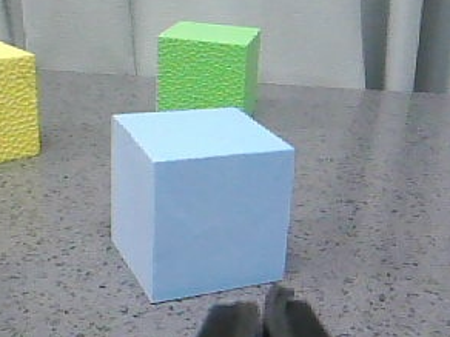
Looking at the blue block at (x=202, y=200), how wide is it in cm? Probably around 8.1 centimeters.
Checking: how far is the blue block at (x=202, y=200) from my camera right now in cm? Depth: 29.3 centimeters.
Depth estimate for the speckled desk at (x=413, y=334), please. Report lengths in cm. Maybe 29.3 centimeters.
